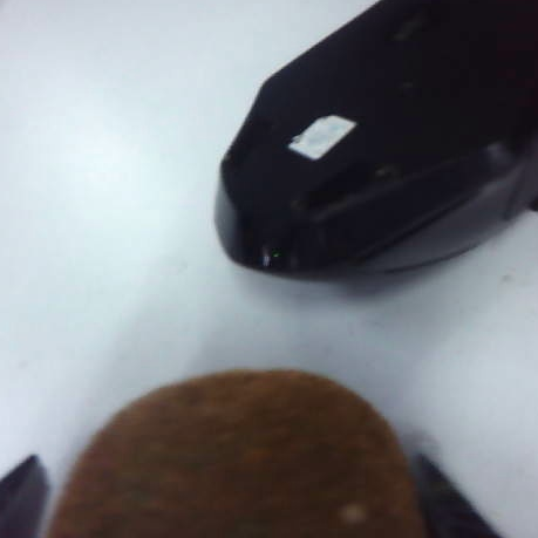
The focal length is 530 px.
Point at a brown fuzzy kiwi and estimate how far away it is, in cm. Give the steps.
Pixel: (278, 453)
Opposite edges: (83, 454), (402, 454)
Size in pixels = 402 - 83 = 319 px
True size ≈ 5.8 cm
Depth = focal length × true size / size in pixels = 530 × 5.8 / 319 = 9.6 cm
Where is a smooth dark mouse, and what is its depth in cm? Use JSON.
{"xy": [448, 113], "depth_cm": 8.9}
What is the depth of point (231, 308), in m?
0.131
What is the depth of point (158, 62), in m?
0.179
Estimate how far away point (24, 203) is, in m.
0.160
